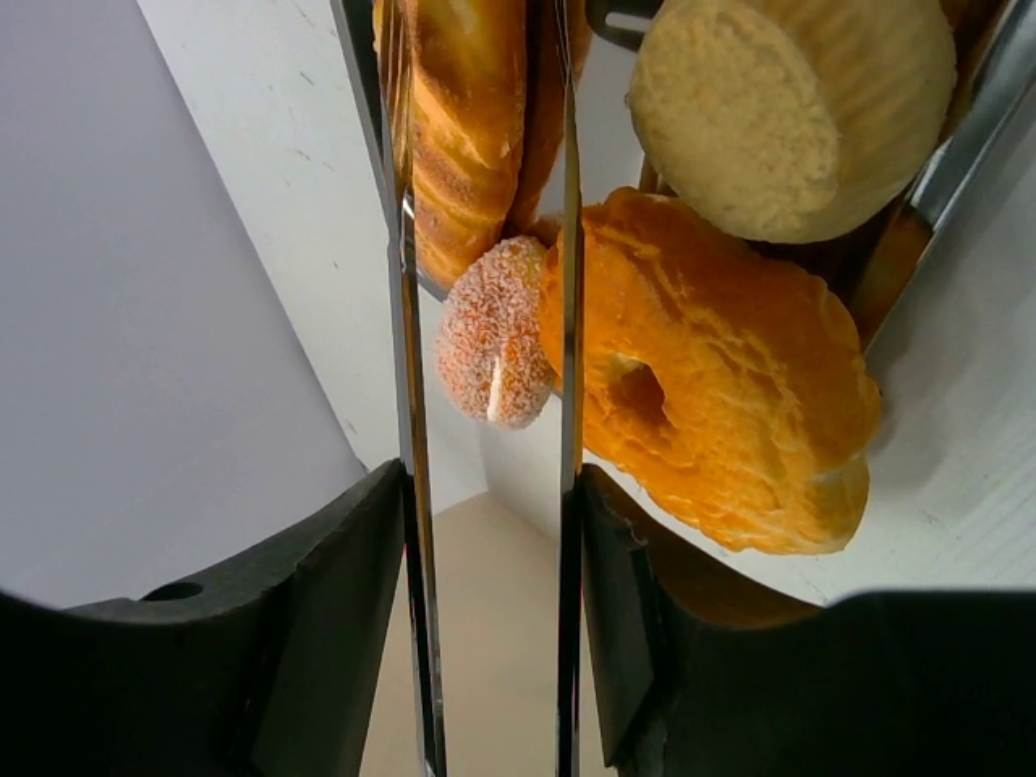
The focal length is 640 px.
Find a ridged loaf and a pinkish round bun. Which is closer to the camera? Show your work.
Ridged loaf: at (463, 114), depth ~ 21.5 cm
Pinkish round bun: at (492, 332), depth ~ 27.8 cm
Compare the depths: 21.5 < 27.8
Answer: ridged loaf
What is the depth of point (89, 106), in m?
0.538
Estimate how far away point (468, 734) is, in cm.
42.5
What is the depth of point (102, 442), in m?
0.739
